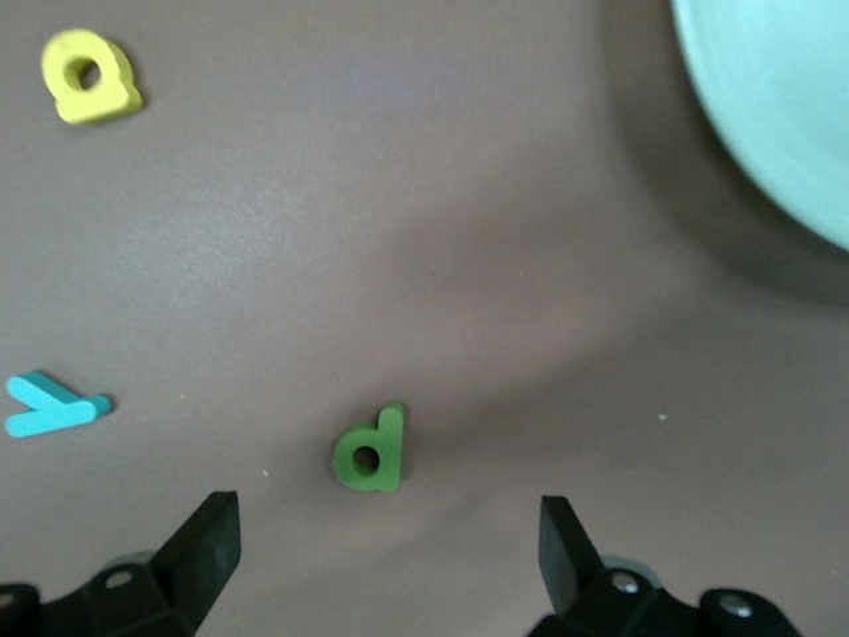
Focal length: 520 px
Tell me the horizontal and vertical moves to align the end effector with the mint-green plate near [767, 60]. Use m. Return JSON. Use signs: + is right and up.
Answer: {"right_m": 0.113, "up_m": 0.138}
